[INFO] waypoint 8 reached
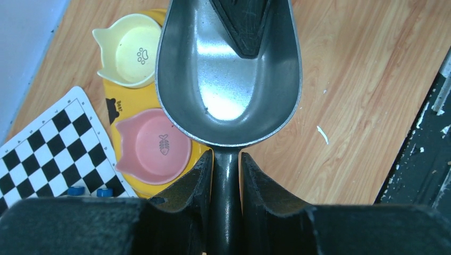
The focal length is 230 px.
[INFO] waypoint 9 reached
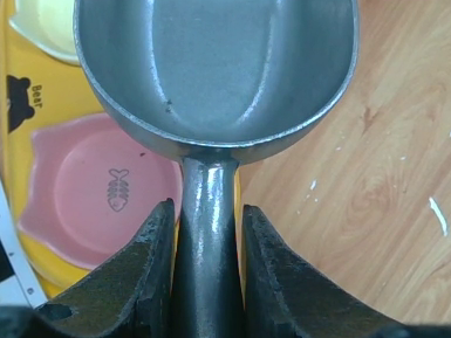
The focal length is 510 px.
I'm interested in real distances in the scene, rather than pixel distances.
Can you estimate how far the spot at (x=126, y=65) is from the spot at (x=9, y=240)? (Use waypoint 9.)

34.5 cm.

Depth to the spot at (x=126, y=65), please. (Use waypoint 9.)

15.7 cm.

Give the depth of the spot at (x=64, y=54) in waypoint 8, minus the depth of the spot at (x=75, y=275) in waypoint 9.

8.9 cm.

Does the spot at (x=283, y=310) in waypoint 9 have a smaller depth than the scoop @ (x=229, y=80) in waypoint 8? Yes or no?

Yes.

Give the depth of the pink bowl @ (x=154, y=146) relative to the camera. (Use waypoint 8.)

41.2 cm.

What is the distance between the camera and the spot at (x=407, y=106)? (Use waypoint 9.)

44.0 cm.

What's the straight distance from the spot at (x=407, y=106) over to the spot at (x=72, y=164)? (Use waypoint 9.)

29.5 cm.

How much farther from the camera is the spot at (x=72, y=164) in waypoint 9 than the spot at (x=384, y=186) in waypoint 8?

8.6 cm.

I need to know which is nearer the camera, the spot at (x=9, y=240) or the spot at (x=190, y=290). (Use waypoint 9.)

The spot at (x=190, y=290).

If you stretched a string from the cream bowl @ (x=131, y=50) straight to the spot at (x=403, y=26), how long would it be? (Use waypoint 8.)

46.4 cm.

